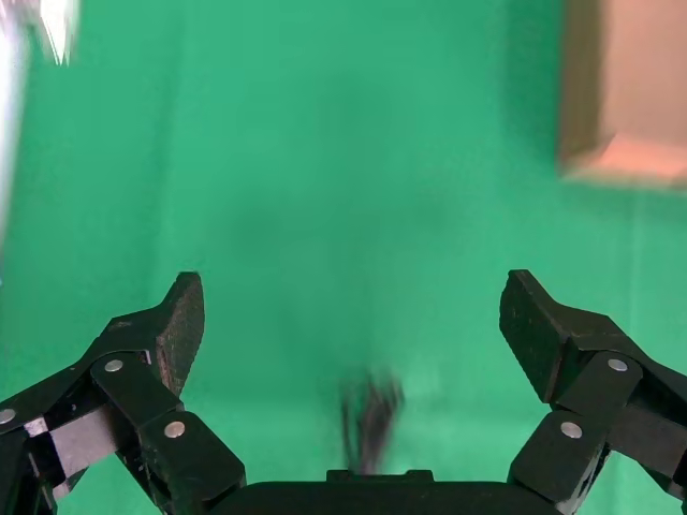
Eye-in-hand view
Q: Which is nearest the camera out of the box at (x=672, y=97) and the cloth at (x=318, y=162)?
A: The cloth.
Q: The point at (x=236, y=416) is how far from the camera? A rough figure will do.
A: Approx. 28 centimetres.
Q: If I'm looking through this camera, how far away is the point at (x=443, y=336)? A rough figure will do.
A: Approx. 31 centimetres.
